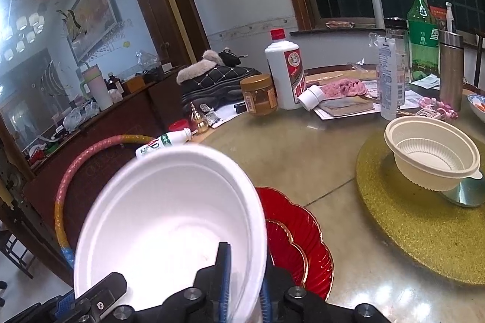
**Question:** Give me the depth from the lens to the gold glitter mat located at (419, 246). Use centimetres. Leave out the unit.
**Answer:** 17.9

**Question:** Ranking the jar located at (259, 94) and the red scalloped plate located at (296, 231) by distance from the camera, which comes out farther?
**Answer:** jar

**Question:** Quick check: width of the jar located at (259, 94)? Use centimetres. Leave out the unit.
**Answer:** 6.9

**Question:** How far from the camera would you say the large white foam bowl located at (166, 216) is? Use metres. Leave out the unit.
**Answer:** 0.172

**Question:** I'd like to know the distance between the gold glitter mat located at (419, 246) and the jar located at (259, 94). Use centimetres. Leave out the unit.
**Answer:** 40.9

